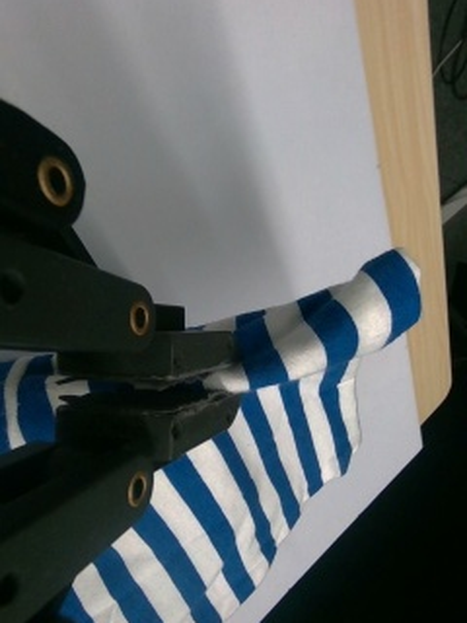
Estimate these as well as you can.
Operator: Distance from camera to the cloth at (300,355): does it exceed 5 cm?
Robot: Yep
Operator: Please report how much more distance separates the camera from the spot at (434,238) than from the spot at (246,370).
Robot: 33.0 cm
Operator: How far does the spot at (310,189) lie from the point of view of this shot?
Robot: 30.0 cm
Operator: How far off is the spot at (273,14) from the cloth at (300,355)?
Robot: 22.1 cm
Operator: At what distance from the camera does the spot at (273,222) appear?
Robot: 29.1 cm
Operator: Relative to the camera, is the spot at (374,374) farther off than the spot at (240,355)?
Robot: Yep
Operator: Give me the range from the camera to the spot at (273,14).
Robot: 24.5 cm
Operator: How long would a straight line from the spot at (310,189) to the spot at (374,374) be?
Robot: 21.6 cm
